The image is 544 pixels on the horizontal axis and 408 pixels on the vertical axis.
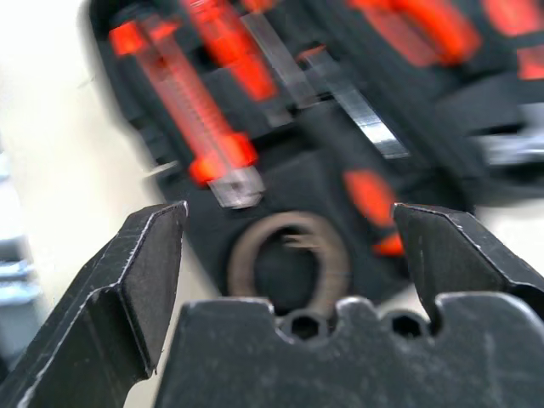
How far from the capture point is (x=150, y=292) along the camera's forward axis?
0.228ft

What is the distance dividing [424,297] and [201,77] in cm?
17.2

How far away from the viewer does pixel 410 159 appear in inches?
7.52

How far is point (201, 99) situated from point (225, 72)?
0.077ft

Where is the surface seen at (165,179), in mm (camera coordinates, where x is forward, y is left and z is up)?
(173, 53, 11)

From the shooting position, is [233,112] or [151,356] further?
[233,112]

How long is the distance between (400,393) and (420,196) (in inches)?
6.49

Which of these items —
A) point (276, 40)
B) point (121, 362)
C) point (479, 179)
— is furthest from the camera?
point (276, 40)

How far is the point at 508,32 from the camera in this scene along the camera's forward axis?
0.21 metres

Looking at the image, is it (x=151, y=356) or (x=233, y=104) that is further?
(x=233, y=104)

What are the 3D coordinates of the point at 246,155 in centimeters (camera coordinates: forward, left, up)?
(19.0, 1.3, 2.6)

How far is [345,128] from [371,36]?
0.07 metres

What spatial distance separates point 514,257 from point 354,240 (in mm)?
105

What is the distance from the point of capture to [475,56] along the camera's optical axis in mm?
211

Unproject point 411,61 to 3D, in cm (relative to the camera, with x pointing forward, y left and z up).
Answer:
(20.9, -8.8, 8.6)

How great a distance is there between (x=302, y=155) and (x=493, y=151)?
107 millimetres

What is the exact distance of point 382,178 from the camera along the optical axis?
0.19 metres

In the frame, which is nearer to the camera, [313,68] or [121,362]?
[121,362]

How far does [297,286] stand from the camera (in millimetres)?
164

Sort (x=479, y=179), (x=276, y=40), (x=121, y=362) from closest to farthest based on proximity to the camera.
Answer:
(x=121, y=362), (x=479, y=179), (x=276, y=40)

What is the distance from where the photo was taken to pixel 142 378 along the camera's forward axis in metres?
0.07

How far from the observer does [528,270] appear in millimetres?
60

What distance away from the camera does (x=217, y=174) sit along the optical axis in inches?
7.03
